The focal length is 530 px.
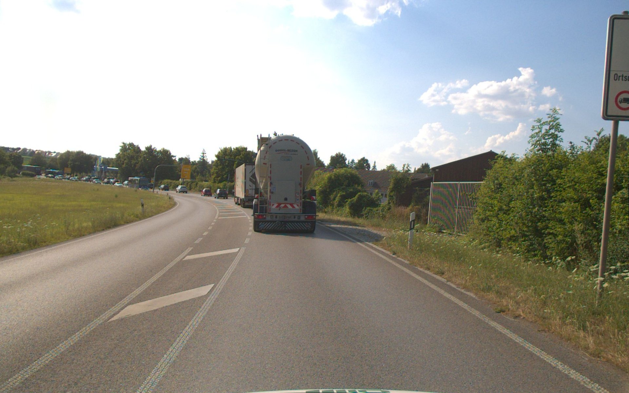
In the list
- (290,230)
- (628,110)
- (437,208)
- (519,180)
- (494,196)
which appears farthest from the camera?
(437,208)

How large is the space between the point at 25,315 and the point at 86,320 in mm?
967

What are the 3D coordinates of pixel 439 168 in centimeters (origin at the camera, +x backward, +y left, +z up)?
(-6160, -1400, 280)

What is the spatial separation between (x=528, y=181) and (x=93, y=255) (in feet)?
36.0

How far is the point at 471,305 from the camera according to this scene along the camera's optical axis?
24.7ft

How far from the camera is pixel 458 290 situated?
8.65 metres

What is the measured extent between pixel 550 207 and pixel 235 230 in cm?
1277

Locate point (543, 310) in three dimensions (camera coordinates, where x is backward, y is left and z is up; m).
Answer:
(-6.80, -2.88, -1.44)

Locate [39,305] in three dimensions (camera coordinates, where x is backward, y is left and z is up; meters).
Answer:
(-7.15, 3.80, -1.45)

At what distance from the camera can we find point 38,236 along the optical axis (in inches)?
642

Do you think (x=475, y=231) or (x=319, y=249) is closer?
(x=319, y=249)

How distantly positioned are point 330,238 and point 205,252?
5941 mm

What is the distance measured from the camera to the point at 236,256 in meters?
12.8

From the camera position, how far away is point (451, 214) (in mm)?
27752

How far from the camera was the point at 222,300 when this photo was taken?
755 cm

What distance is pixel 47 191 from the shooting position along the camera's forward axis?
68843mm

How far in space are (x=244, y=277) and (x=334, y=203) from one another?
3105 centimetres

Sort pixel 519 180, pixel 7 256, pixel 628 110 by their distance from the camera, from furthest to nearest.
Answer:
pixel 519 180
pixel 7 256
pixel 628 110

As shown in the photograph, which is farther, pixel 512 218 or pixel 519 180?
pixel 519 180

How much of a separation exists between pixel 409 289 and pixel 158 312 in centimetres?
408

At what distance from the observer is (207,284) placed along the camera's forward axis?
8.86 m

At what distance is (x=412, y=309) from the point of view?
7280 millimetres
